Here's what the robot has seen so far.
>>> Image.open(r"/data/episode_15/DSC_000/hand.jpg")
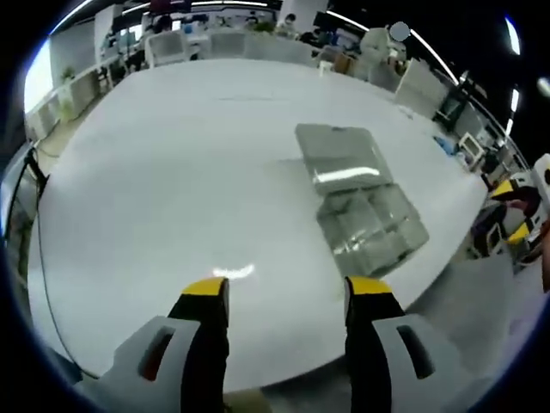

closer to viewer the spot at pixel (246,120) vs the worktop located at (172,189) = the worktop located at (172,189)
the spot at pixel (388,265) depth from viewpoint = 0.186 meters
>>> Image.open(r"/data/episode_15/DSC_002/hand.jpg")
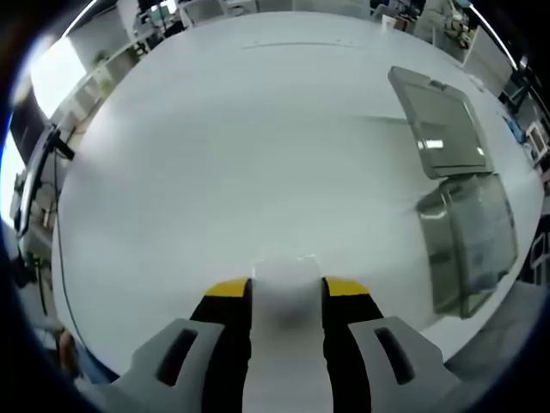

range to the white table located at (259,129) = 0.181 meters
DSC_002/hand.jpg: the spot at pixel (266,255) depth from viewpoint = 0.133 meters
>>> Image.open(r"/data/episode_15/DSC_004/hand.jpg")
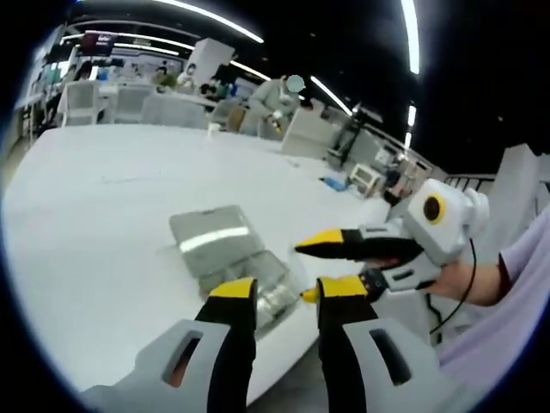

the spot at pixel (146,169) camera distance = 0.465 meters
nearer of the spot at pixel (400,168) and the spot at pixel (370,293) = the spot at pixel (370,293)
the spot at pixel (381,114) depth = 4.579 meters
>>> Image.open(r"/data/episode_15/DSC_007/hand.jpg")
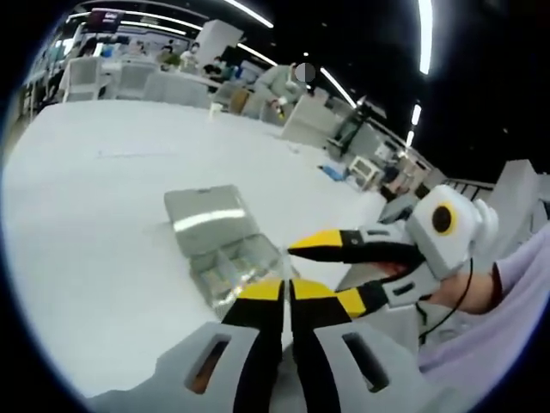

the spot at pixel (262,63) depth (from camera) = 4.256 meters
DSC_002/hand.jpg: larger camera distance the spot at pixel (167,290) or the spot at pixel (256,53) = the spot at pixel (256,53)
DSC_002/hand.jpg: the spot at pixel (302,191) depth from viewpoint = 0.152 meters
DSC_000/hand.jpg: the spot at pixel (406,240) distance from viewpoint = 0.210 meters
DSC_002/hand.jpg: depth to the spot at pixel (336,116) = 0.187 meters
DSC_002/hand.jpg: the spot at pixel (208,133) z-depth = 0.184 meters
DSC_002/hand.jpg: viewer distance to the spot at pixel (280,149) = 0.170 meters
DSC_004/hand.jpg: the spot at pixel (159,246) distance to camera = 0.290 meters
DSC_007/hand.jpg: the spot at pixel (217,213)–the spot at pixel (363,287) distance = 0.284 meters
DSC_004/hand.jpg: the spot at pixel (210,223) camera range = 0.330 meters
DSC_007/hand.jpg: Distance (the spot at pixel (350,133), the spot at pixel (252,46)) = 4.514 meters
